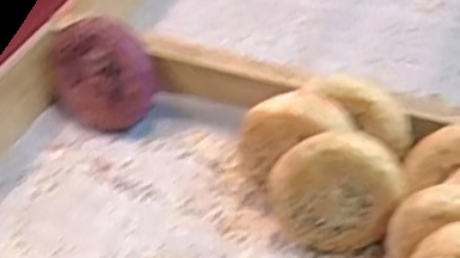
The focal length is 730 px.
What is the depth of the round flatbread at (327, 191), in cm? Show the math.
Opposite edges: (265, 187), (405, 187)
True span: about 12.3 cm
Span in pixels = 405 - 265 = 140 px
Depth = focal length * true span / span in pixels = 730 * 12.3 / 140 = 64.1 cm
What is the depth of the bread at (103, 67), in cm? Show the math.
Opposite edges: (103, 16), (103, 131)
True span: about 12.4 cm
Span in pixels = 131 - 16 = 115 px
Depth = focal length * true span / span in pixels = 730 * 12.4 / 115 = 78.7 cm
